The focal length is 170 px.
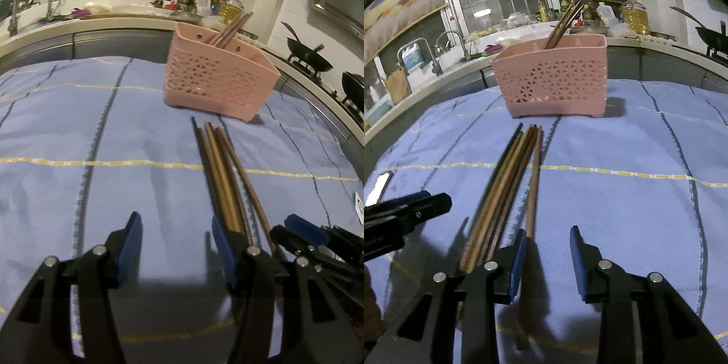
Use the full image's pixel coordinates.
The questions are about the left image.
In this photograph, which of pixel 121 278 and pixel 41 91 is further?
pixel 41 91

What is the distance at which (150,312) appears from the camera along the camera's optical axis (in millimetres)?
99

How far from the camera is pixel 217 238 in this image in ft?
0.336

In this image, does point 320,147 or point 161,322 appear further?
point 320,147

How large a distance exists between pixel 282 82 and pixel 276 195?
69.0 cm

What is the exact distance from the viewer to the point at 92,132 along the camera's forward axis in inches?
6.60

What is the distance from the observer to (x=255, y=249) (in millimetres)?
75

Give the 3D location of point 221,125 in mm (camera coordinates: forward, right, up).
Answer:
(238, 58, 82)

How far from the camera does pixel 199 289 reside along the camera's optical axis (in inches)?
4.62

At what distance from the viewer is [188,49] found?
6.36 inches

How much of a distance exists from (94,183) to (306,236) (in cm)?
21.9

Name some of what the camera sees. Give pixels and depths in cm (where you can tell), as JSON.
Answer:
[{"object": "wok", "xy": [310, 58]}, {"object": "loose chopsticks", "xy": [218, 167], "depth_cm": 18.6}]

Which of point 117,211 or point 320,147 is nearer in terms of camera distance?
point 117,211

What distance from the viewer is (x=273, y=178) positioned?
0.692 ft

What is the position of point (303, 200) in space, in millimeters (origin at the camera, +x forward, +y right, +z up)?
(206, 178, -28)

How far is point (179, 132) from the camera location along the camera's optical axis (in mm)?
205

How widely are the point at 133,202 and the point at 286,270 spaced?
12.2cm

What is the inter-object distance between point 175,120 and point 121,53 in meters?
0.497
